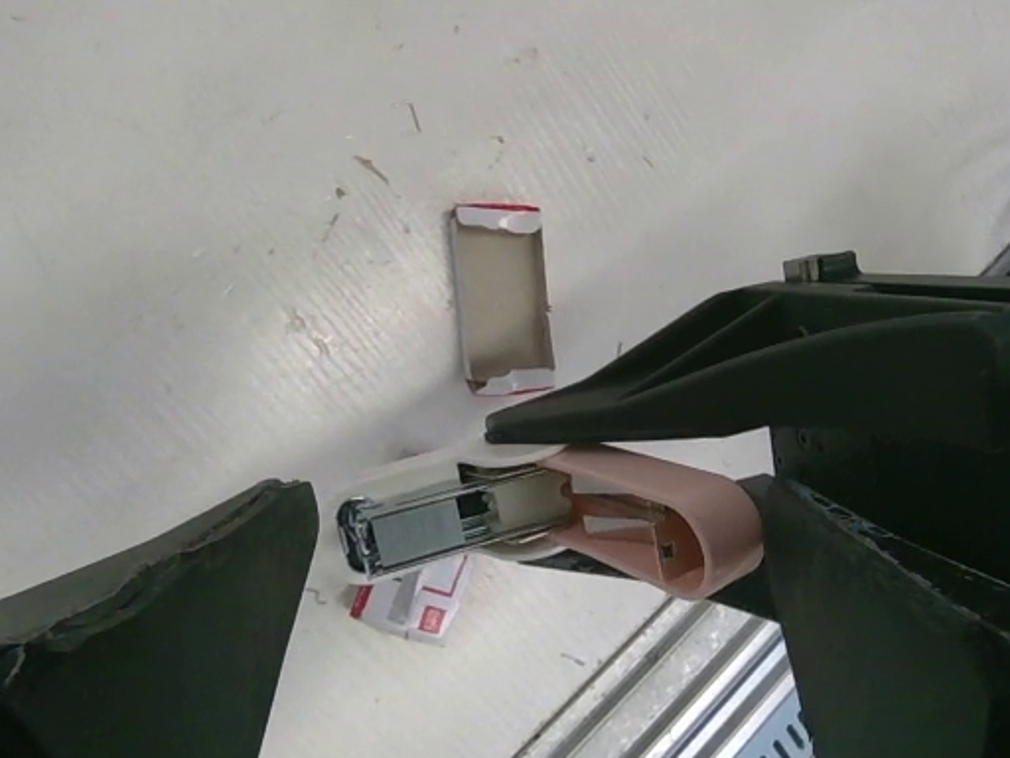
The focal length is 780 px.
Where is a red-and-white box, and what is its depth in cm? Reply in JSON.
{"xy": [419, 603], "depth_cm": 30.2}
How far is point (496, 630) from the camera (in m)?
0.332
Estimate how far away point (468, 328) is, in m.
0.320
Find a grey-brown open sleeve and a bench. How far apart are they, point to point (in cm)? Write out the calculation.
Grey-brown open sleeve: at (504, 297), depth ≈ 32.6 cm
Bench: at (137, 154), depth ≈ 27.3 cm
Offset across the image ≈ 13.6 cm
Depth offset = 32.6 - 27.3 = 5.3 cm
Distance = sqrt(offset across the image^2 + depth offset^2) = sqrt(13.6^2 + 5.3^2) = 14.6 cm
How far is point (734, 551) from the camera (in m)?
0.151
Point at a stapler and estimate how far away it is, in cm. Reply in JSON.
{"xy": [657, 533], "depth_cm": 17.2}
